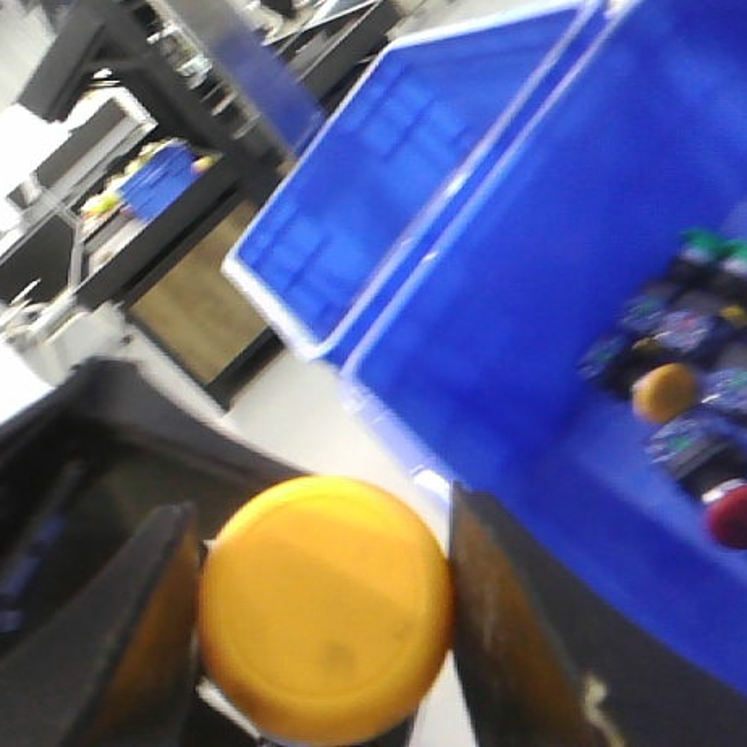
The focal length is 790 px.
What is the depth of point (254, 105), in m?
0.943
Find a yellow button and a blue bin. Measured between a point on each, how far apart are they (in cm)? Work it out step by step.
Yellow button: at (325, 600), depth ≈ 11.3 cm
Blue bin: at (448, 96), depth ≈ 88.7 cm
Gap across the image ≈ 34.4 cm
Depth gap = 88.7 − 11.3 = 77.4 cm
Straight-line distance = √(gap across the image² + depth gap²) = √(34.4² + 77.4²) = 84.7 cm
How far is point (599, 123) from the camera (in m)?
0.512
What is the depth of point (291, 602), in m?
0.111
